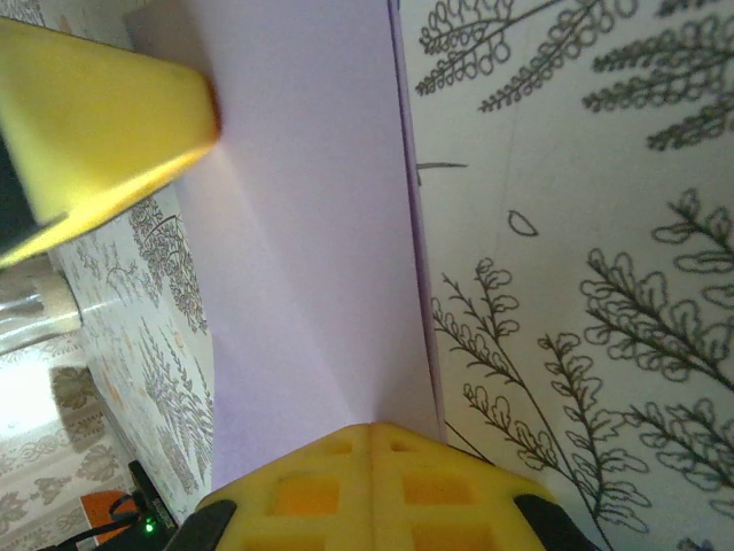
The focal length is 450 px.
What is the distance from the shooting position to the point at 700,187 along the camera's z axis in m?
0.039

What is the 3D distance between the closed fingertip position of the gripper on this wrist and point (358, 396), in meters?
0.011

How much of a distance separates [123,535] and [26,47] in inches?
18.71

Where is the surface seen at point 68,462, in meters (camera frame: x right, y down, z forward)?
(-0.455, 0.281, 0.666)

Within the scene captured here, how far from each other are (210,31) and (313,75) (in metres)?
0.036

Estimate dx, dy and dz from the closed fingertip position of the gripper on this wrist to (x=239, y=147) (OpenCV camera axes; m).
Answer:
(-0.030, -0.063, 0.004)

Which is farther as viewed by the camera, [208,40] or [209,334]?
[209,334]

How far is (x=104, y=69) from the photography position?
0.082 metres

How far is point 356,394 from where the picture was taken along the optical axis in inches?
3.71

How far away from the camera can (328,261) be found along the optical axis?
8.6 centimetres

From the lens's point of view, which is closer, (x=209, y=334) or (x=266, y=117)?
(x=266, y=117)

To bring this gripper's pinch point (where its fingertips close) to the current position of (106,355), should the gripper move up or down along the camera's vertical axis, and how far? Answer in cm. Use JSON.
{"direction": "down", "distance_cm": 3.7}

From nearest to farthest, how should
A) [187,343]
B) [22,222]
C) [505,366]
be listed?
[505,366], [22,222], [187,343]

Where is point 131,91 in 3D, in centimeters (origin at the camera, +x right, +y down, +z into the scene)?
(-4.6, -3.5, 8.5)

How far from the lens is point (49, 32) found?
78 millimetres

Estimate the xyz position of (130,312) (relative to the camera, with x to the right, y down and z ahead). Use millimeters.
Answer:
(-136, 21, 252)

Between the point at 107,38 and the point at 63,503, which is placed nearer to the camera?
the point at 107,38

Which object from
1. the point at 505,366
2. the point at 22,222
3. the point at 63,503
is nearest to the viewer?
the point at 505,366

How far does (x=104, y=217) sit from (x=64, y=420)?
2.281 ft

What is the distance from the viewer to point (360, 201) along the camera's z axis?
0.074m

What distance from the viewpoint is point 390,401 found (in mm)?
86

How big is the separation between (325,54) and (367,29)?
0.010 m

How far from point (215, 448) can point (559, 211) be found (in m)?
0.174

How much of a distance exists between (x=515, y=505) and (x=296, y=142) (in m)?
0.068

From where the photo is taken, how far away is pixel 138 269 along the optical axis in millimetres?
204

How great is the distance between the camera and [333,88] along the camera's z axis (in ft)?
0.229

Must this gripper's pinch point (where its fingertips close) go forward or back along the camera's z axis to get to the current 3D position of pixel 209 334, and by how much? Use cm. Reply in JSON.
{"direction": "forward", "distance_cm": 6.3}
